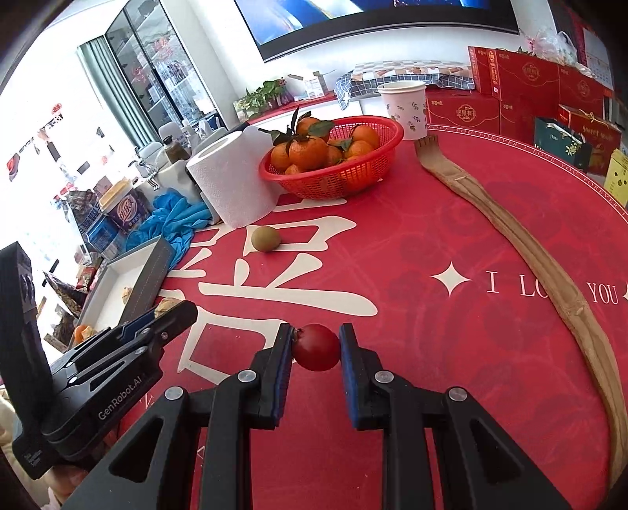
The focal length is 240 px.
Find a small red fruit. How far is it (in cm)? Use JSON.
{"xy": [316, 347], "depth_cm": 10.6}
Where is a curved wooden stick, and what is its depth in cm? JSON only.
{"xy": [522, 251], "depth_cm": 13.1}
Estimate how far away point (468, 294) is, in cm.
13.7
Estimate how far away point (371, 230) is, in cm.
20.5
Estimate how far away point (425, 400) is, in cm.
6.8
